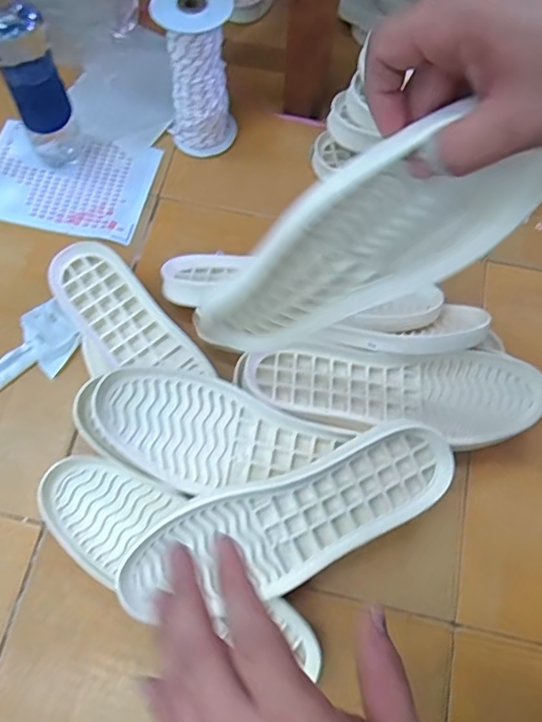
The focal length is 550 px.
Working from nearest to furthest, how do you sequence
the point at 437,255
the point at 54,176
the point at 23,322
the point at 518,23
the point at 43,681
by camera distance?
the point at 518,23 < the point at 437,255 < the point at 43,681 < the point at 23,322 < the point at 54,176

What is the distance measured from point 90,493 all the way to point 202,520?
0.406 ft

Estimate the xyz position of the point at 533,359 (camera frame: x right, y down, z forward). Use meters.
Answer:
(0.285, -0.001, 0.603)

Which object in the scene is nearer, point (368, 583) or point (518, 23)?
point (518, 23)

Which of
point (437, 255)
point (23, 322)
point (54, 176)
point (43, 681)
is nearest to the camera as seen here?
point (437, 255)

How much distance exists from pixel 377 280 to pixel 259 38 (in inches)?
21.12

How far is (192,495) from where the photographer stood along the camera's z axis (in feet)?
1.545

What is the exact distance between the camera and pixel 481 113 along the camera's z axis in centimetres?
23.2

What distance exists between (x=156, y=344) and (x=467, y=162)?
0.379 meters

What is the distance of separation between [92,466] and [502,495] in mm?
402

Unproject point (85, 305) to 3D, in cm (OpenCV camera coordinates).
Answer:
(-19.1, -5.7, 55.8)

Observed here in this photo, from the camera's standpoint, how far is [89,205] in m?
0.654

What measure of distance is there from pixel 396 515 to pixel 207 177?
45.8cm

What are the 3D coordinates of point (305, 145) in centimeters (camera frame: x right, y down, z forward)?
(4.3, -26.9, 68.6)

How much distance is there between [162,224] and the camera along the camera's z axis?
0.654 metres

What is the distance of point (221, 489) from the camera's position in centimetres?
47.2

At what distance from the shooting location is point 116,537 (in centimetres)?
49.5

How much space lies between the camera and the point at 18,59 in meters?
0.529

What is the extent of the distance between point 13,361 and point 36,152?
0.278 meters

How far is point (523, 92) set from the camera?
8.64 inches

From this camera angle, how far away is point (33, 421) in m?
0.564

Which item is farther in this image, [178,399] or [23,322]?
[23,322]

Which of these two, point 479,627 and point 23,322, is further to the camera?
point 23,322
